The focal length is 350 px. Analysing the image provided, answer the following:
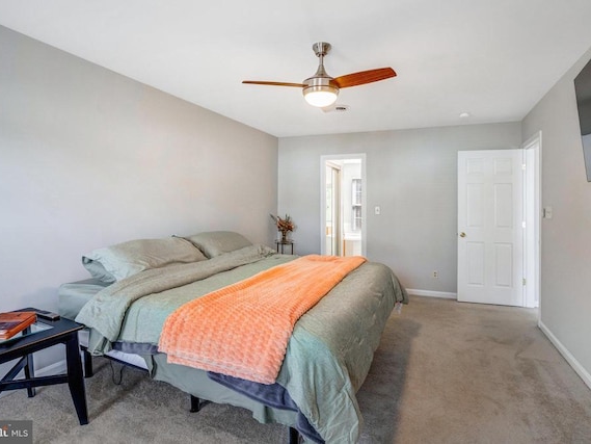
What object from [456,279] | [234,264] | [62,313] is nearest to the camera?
[62,313]

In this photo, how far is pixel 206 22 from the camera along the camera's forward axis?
2.18m

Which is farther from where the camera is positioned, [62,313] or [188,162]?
[188,162]

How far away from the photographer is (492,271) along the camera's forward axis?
4.56m

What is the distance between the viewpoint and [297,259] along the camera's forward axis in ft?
11.8

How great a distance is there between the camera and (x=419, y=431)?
202 cm

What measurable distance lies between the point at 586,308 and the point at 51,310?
398 cm

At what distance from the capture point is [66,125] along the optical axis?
8.75ft

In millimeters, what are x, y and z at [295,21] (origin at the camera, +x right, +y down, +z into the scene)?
(0, -1237, 2149)

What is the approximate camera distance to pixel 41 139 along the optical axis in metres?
2.51

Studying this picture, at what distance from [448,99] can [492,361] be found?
257 cm

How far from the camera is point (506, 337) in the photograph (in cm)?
344

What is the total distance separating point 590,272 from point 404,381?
1551 millimetres

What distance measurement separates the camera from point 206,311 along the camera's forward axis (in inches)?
75.4

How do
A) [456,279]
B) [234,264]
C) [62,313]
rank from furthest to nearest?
[456,279] → [234,264] → [62,313]

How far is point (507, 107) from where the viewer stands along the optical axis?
13.0 ft

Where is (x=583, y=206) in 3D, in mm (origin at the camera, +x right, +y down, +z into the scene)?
(2180, -118, 2655)

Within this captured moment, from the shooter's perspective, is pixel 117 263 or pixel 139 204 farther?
pixel 139 204

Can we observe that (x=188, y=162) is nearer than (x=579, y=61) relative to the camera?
No

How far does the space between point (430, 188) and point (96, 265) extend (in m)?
4.20

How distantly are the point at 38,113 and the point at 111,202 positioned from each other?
33.0 inches

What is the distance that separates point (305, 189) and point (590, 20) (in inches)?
154

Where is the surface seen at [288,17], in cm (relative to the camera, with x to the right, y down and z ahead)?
(-4, -123, 210)
